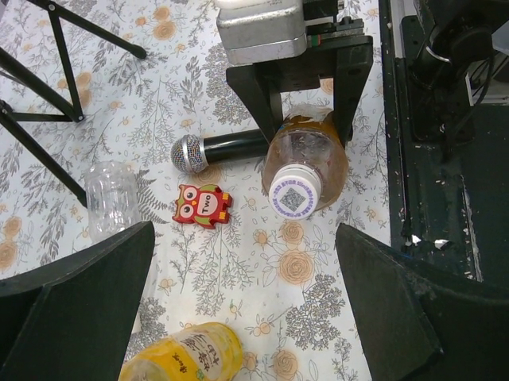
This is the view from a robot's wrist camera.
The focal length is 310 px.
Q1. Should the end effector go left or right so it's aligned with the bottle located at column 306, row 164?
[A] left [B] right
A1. B

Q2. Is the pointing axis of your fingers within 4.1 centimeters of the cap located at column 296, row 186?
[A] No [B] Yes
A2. B

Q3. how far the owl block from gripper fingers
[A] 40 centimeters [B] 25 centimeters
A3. B

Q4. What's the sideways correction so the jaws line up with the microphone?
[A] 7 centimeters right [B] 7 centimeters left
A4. B

